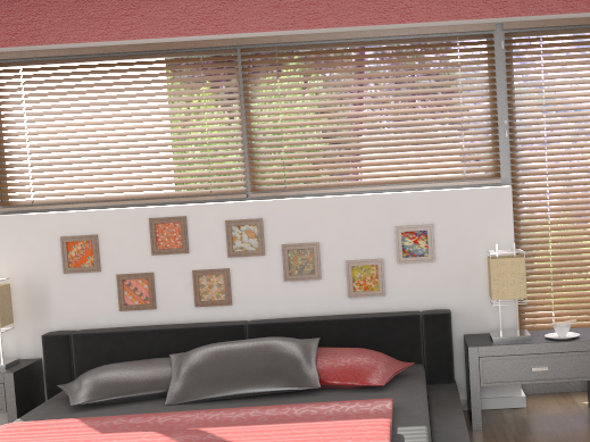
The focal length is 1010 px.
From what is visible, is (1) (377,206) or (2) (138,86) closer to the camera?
(1) (377,206)

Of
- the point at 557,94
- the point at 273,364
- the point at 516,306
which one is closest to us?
the point at 273,364

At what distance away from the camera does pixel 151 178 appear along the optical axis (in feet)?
19.2

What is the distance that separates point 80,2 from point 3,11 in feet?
1.36

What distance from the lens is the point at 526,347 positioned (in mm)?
4895

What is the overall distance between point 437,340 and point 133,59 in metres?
2.33

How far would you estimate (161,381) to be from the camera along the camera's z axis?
4827mm

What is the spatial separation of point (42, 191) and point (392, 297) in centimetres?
207

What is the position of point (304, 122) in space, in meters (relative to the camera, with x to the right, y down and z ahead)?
(0.05, -0.55, 5.70)

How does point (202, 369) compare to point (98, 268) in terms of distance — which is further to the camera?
point (98, 268)

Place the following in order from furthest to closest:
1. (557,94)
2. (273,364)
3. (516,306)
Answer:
(557,94)
(516,306)
(273,364)

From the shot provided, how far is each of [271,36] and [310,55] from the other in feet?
0.79

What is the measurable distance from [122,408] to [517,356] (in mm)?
1909

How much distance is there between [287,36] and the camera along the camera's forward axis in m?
5.66

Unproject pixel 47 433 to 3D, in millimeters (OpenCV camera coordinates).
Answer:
(-998, 863, 4171)

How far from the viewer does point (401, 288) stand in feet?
17.7

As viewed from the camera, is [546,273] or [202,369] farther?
[546,273]

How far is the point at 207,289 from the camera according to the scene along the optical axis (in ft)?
18.1

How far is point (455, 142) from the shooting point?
5.66m

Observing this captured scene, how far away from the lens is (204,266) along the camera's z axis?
18.1 ft

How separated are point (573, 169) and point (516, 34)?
81 cm

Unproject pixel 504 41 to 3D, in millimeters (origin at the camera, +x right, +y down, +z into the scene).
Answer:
(1164, -1001, 5574)

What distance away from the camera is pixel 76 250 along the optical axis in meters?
5.57
